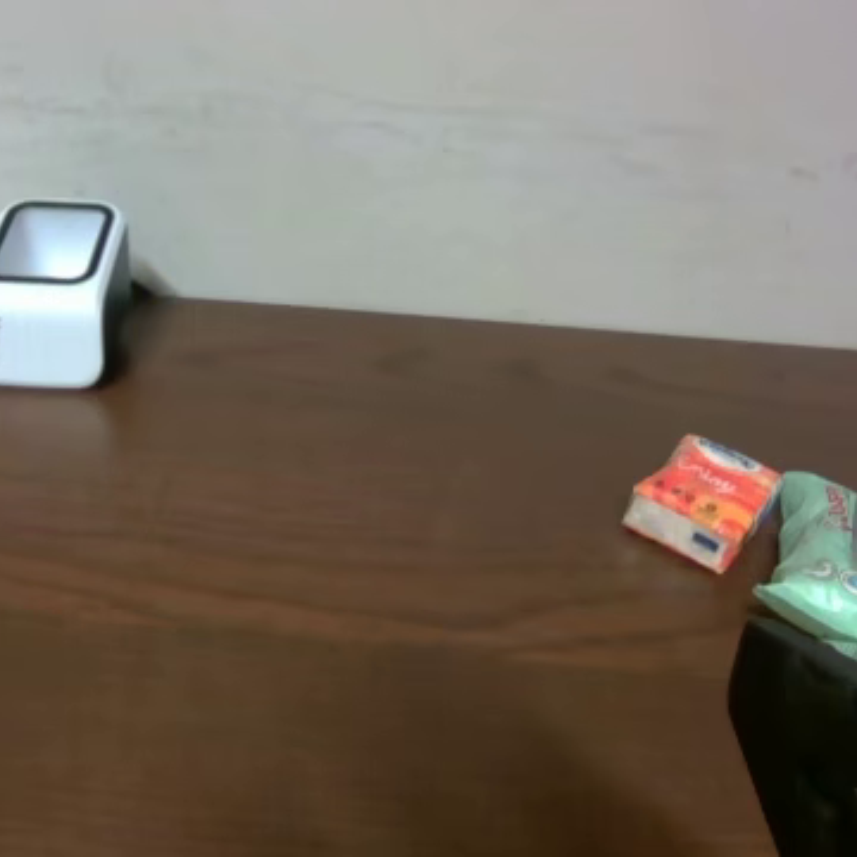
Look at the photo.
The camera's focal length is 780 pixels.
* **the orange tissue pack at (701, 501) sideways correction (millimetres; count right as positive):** 185
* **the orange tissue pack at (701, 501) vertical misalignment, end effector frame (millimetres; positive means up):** -120
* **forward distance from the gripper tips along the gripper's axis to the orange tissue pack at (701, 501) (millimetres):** 259
